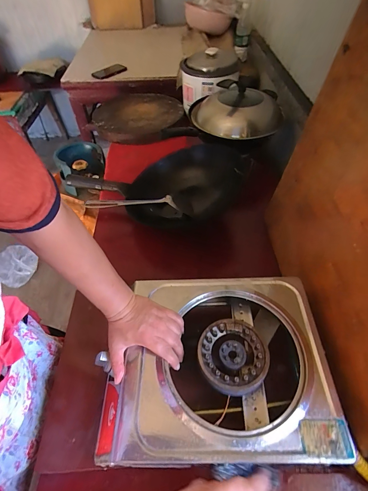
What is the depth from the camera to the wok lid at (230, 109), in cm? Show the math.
Opposite edges: (189, 113), (282, 113)
True size across the view ≈ 31.2 cm
Size in the image = 282 - 189 = 93 px
Focal length ≈ 270 px
Depth = focal length × true size / size in the image = 270 × 31.2 / 93 = 90.6 cm
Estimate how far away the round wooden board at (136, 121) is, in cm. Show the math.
Opposite edges: (92, 114), (184, 114)
True size across the view ≈ 39.6 cm
Size in the image = 184 - 92 = 92 px
Depth = focal length × true size / size in the image = 270 × 39.6 / 92 = 116.2 cm
